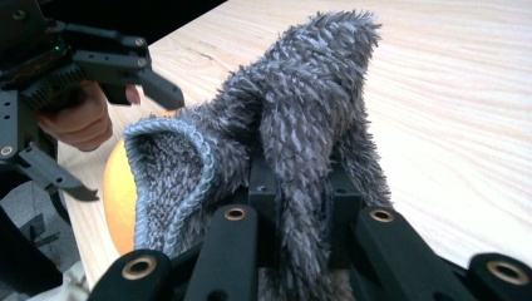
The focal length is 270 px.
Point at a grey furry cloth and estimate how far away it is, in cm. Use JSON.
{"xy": [285, 113], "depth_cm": 8.2}
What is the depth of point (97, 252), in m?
0.238
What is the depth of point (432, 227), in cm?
18.1
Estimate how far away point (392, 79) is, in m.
0.290
